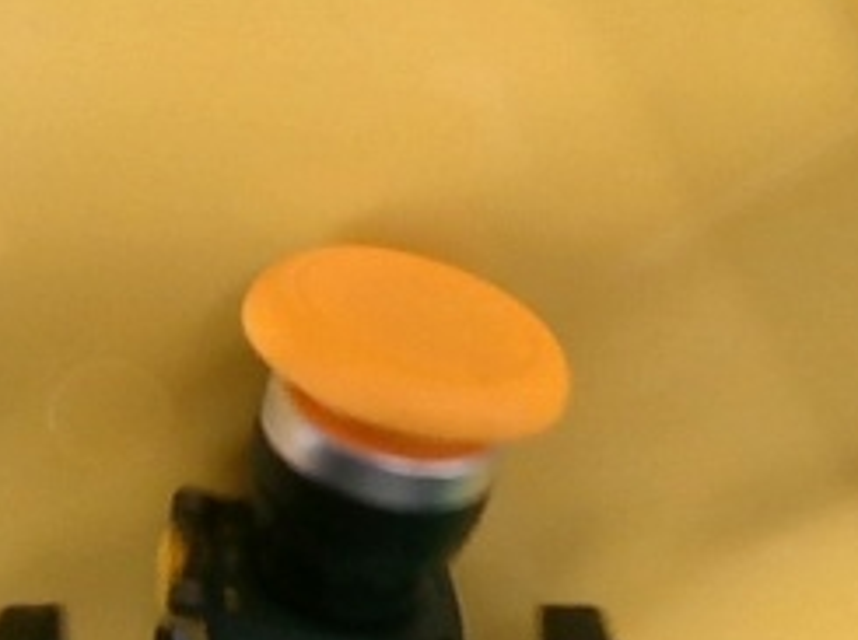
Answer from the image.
**I'd like to know the width of the orange-yellow button.
[A] 0.037 m
[B] 0.009 m
[C] 0.018 m**
[A]

